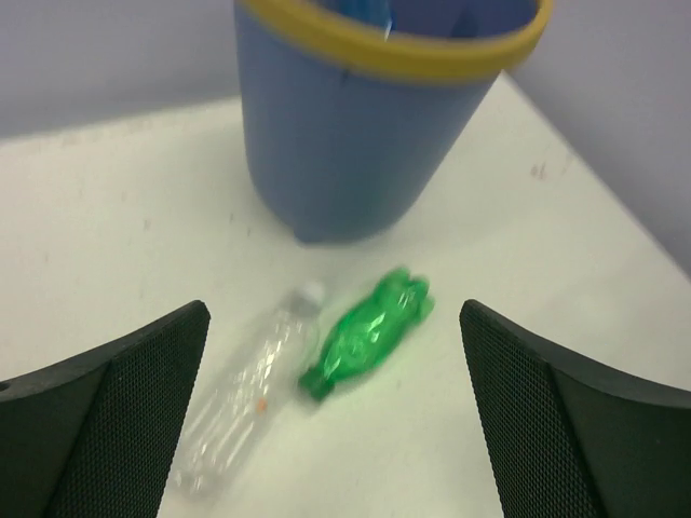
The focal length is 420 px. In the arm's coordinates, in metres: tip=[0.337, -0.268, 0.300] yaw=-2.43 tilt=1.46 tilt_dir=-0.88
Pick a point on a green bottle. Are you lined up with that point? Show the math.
Green bottle: pixel (368, 334)
Going straight down, the gripper lands at: (280, 466)
Gap right in the picture ≈ 0.068 m
Gap up in the picture ≈ 0.106 m
Picture right, in the arm's axes = (cos(yaw), sin(yaw)) = (cos(-2.43), sin(-2.43)) = (-0.757, -0.653)
Picture up, in the arm's axes = (-sin(yaw), cos(yaw)) = (0.653, -0.757)
Move = gap right × picture right + gap up × picture up = 0.068 × (-0.757, -0.653) + 0.106 × (0.653, -0.757) = (0.018, -0.125) m
Goal = tip + move = (0.337, -0.268) + (0.018, -0.125) = (0.355, -0.393) m
Distance to move = √(0.018² + (-0.125)²) = 0.126 m
Lined up (within 0.02 m)? 0.126 ≥ 0.02, so no
